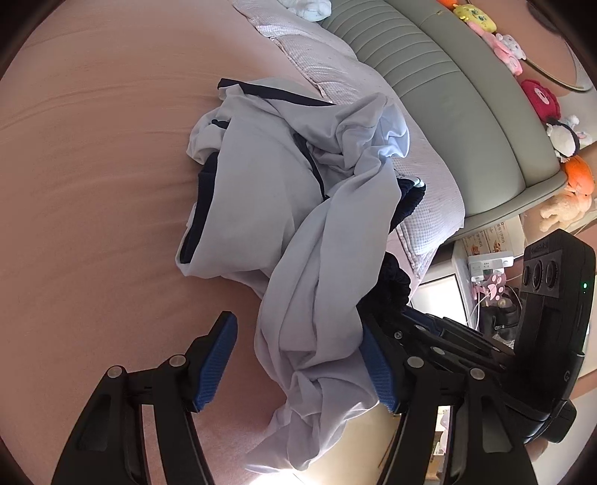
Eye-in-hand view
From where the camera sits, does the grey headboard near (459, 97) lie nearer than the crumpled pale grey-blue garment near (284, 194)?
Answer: no
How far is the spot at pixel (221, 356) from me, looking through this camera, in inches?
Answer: Around 3.6 inches.
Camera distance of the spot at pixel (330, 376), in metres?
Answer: Roughly 0.098 metres from the viewpoint.
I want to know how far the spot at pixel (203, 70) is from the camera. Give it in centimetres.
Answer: The depth is 19.5 centimetres.
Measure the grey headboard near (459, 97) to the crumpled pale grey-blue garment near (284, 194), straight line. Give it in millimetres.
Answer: Looks like 741 millimetres.
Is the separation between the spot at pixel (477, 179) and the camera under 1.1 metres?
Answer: yes
